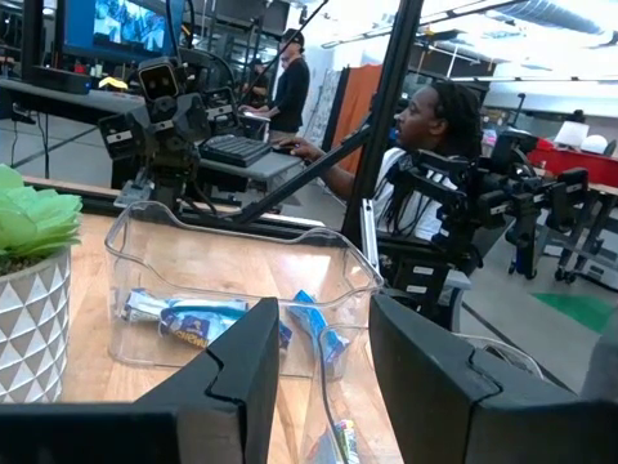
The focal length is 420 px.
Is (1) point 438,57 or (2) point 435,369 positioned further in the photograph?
(1) point 438,57

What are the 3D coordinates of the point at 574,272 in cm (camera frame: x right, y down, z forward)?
(247.9, 38.2, 402.9)

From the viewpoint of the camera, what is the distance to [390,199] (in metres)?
0.893

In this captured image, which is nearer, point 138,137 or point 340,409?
point 340,409

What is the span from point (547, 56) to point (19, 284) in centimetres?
576.4

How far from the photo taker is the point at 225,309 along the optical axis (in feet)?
1.381

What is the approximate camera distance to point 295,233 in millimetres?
811

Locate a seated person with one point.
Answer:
(422, 129)

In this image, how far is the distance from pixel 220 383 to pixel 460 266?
0.941 m

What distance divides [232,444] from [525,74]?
5.775 m

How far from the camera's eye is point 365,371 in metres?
0.442

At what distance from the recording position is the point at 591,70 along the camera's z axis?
15.559 feet

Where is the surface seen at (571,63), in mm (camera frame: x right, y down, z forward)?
(2896, -1862, 4789)

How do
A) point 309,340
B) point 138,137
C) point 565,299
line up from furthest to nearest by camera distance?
1. point 565,299
2. point 138,137
3. point 309,340

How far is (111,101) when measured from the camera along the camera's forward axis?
1.168 metres

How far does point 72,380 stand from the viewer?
32.2 cm

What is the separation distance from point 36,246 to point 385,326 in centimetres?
22.5

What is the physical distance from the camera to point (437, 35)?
489.4cm
